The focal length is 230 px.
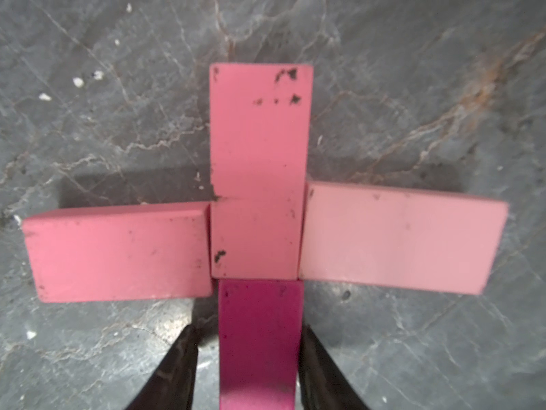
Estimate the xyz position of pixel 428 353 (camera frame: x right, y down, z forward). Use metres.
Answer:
(0.064, 0.058, 0.103)

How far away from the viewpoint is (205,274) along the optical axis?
0.241 feet

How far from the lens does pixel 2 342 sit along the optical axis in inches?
3.50

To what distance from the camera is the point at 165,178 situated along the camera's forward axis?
8.0cm

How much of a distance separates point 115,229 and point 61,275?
2.6 cm

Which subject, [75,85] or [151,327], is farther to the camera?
[151,327]

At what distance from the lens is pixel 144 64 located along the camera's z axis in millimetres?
73

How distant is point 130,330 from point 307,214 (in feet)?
0.286

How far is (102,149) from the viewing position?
77 millimetres

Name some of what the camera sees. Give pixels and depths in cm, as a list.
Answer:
- magenta block (259,338): 7.8 cm
- pink block (259,142): 6.6 cm

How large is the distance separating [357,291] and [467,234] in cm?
4.0

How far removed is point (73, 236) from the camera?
2.66 inches

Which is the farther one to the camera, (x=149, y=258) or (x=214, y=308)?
(x=214, y=308)

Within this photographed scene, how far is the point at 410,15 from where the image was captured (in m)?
0.077

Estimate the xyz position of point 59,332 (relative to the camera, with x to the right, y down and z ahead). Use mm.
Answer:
(-92, 52, 90)

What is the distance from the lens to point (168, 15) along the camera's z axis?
0.231 feet

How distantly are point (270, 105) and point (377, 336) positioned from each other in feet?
0.312
